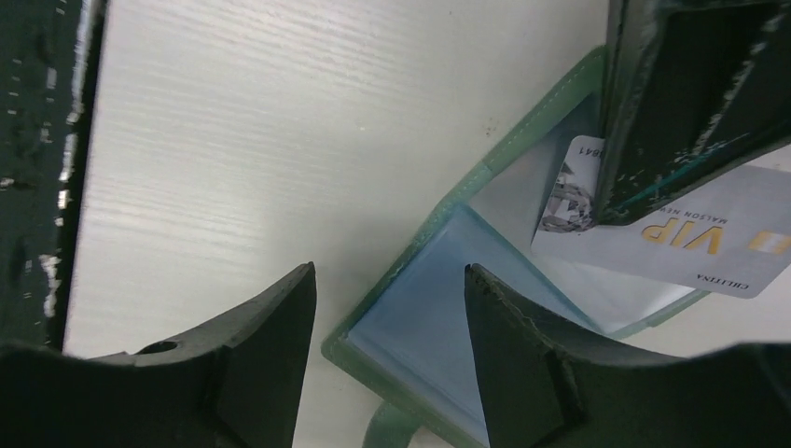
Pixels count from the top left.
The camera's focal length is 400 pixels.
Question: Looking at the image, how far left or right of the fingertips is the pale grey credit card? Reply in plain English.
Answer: The side-to-side move that centers the gripper on the pale grey credit card is 11.5 cm to the right.

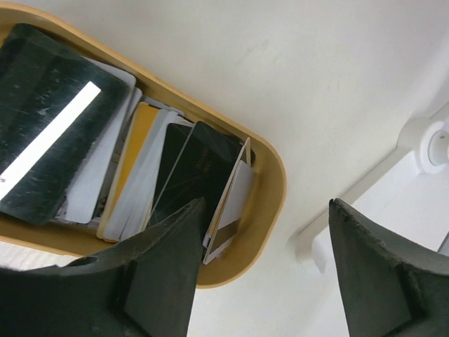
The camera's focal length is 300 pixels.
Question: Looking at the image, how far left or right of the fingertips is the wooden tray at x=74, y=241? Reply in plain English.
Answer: The side-to-side move that centers the gripper on the wooden tray is 10.3 cm to the left.

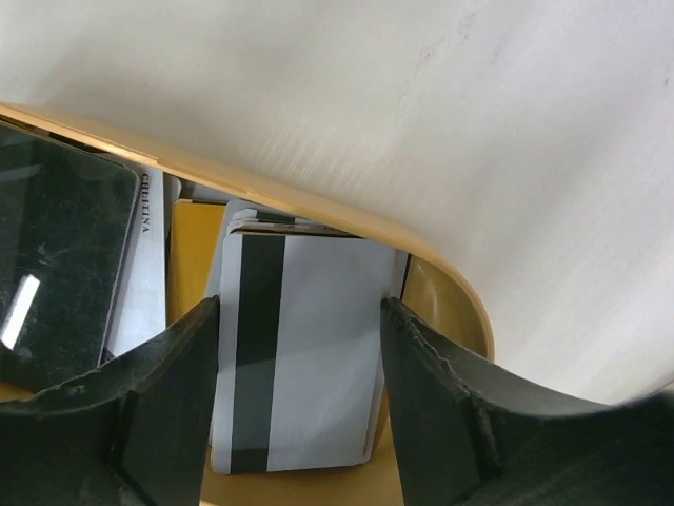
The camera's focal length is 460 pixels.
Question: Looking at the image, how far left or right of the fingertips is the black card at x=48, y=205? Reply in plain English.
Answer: The side-to-side move that centers the gripper on the black card is 7.6 cm to the left.

